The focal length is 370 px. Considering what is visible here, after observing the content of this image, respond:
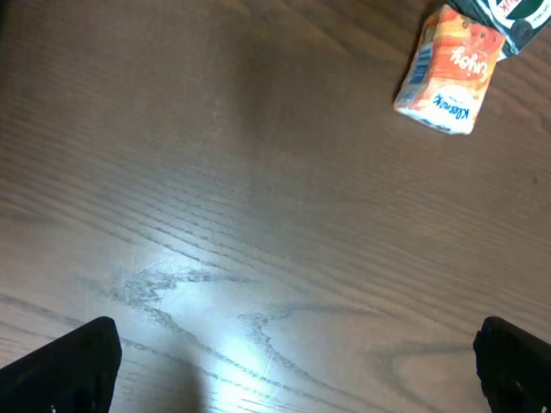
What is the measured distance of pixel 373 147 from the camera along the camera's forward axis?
11.02 inches

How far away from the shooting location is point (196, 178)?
0.270 m

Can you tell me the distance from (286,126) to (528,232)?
0.224m

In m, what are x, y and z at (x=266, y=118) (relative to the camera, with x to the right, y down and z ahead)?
(-0.006, -0.063, 0.269)

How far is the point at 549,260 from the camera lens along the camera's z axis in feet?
1.016

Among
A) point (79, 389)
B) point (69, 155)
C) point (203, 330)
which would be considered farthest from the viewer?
point (203, 330)

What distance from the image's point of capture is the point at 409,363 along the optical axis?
0.309 meters

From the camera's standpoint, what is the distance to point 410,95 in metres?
0.253

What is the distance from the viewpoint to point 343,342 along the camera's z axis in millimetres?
299

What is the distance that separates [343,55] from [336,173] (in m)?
0.086

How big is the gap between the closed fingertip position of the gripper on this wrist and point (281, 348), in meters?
0.214

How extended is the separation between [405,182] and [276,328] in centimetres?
15.2

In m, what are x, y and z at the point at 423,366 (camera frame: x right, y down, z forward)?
(0.126, 0.137, 0.310)

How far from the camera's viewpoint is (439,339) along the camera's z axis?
0.308m

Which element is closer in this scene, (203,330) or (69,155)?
(69,155)

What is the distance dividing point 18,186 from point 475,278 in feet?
1.156

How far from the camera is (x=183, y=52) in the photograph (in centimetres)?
25.8

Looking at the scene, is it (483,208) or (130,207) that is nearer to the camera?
(130,207)

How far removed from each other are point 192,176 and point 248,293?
0.097 metres

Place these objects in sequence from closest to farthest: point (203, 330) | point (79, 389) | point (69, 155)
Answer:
point (79, 389) < point (69, 155) < point (203, 330)

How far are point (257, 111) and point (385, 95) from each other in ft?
0.316

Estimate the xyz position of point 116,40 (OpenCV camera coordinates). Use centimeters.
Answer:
(-10.6, -11.1, 25.2)

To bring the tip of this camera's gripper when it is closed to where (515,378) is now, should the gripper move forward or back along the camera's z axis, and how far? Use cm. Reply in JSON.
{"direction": "back", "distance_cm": 1.8}

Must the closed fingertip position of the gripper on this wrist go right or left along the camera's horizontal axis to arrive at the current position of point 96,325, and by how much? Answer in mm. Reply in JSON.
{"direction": "left", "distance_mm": 45}

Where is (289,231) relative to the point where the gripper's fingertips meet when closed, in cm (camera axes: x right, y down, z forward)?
(0.7, -1.5, 18.7)

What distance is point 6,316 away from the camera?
26.9 centimetres
